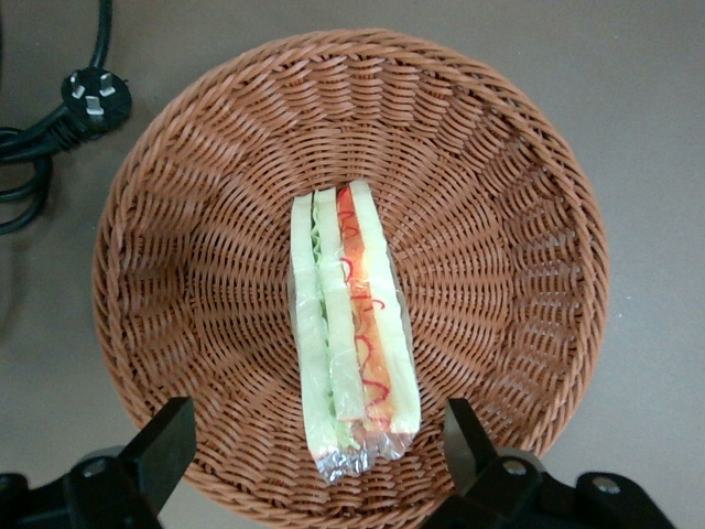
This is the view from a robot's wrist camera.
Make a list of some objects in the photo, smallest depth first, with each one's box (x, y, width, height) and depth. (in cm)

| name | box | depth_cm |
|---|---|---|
| wrapped sandwich | [290, 181, 131, 302] | 17.9 |
| black power plug | [61, 66, 71, 75] | 25.1 |
| brown wicker basket | [94, 30, 514, 498] | 27.7 |

